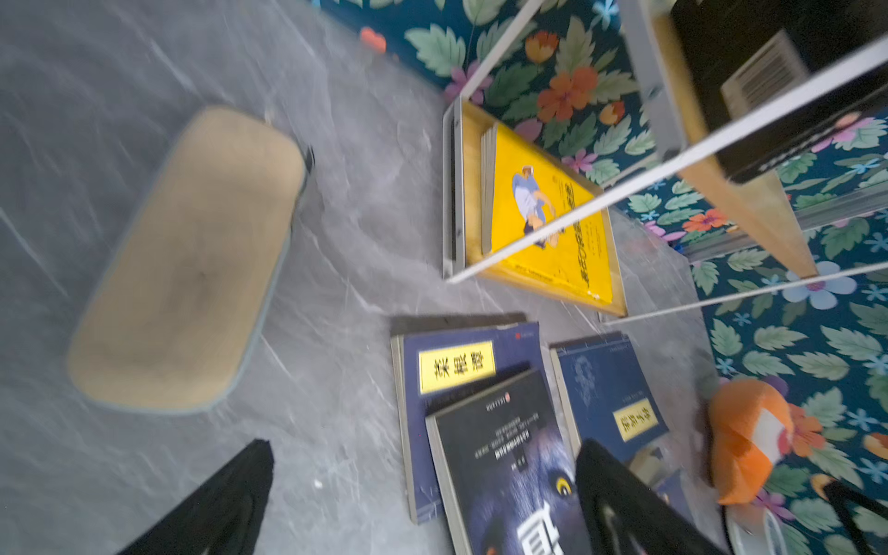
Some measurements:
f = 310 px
In the horizontal range covered by the navy book located at <612, 413> and the yellow label located at <458, 365>, is the yellow label located at <458, 365> at the right or left end?
[A] left
[B] right
[A]
Of the two upright gridlines in a rule-of-thirds overlay, which one, left or right, is more distant from the navy book located at <612, 413>?
[A] right
[B] left
[B]
